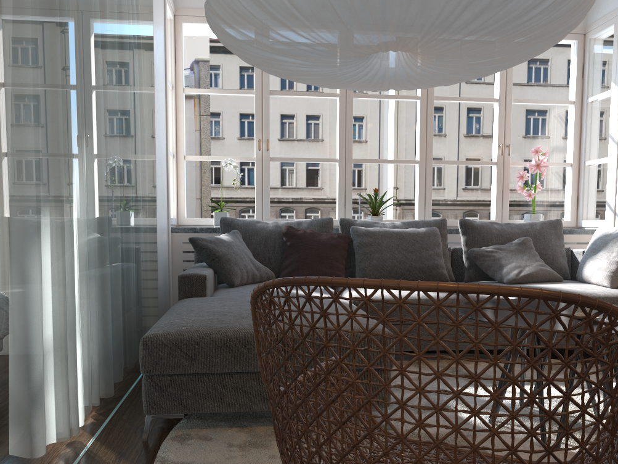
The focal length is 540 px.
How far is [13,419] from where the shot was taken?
134cm

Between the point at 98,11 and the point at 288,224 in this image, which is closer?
the point at 98,11

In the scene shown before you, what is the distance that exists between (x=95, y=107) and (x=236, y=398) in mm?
1248

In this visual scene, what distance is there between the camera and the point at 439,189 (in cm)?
5336

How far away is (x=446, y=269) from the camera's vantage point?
3.93 metres

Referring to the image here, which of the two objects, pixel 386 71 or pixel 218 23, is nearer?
pixel 218 23

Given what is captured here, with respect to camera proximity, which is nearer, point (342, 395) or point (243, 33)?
point (342, 395)

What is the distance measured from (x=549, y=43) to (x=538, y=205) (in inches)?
2042

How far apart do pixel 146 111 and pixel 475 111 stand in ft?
173

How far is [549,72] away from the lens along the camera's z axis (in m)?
50.0

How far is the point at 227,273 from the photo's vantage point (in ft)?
11.0

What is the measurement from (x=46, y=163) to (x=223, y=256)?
1.83 metres

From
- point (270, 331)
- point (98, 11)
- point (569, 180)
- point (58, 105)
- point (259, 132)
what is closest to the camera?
point (270, 331)

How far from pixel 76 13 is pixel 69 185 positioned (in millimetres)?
610

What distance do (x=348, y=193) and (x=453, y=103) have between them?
51582mm

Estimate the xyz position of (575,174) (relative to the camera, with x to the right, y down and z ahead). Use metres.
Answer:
(2.33, -0.50, 4.81)

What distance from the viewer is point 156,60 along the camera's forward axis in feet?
11.8

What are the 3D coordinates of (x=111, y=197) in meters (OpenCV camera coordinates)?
(-0.85, -0.15, 2.36)

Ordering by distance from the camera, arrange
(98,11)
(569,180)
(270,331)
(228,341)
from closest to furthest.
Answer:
(270,331)
(228,341)
(98,11)
(569,180)

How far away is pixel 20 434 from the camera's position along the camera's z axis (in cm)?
138

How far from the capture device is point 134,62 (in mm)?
2894

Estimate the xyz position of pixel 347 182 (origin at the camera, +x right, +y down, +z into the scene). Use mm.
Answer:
(319, -411, 4592)

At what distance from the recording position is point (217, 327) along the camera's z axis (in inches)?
81.7
